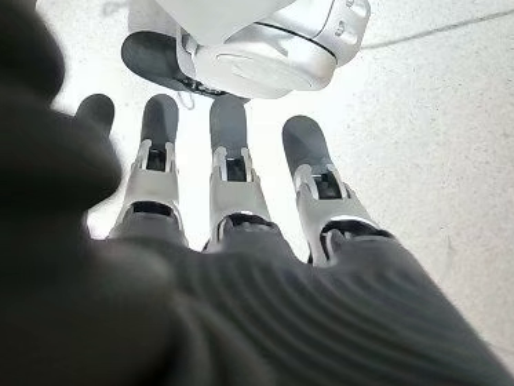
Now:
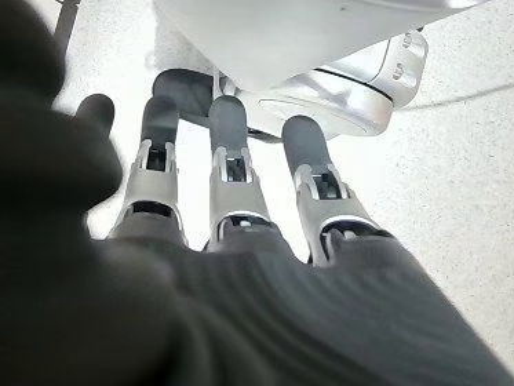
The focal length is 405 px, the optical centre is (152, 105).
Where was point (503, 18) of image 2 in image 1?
out of view
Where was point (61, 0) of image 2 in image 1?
out of view
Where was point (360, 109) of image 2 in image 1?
[305, 63]
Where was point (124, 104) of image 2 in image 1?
[94, 66]
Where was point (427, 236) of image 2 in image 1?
[372, 192]
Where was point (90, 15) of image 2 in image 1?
out of view
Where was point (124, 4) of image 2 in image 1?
out of view
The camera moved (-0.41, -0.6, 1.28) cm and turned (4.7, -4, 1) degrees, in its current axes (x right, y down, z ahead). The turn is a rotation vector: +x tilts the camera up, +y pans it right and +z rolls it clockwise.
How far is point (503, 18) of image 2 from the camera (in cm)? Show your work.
In image 1: out of view, so can't triangulate
Estimated depth ≈ 46.8 cm
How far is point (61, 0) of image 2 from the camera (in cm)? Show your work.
In image 1: out of view, so can't triangulate
Estimated depth ≈ 46.6 cm
